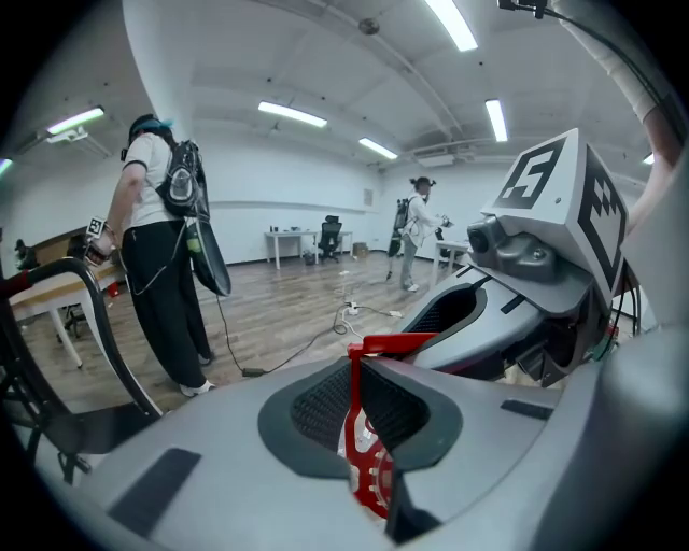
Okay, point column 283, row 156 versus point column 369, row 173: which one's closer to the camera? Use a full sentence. For point column 283, row 156 versus point column 369, row 173, closer to the camera is point column 283, row 156.
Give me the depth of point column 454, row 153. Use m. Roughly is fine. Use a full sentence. Measured from the camera, point column 454, row 153 is 3.0 m away.
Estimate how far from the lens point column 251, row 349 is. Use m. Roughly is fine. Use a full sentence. Point column 251, row 349 has a depth from the camera of 1.1 m.
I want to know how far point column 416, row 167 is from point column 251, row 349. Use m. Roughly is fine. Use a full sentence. The direct distance between point column 416, row 167 and point column 251, row 349 works out to 5.9 m.
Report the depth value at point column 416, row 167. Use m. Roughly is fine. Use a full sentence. The range from the camera to point column 416, row 167 is 4.4 m.
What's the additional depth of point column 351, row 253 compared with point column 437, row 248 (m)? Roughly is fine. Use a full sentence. How much farther point column 351, row 253 is than point column 437, row 248 from the camera: 3.3 m.
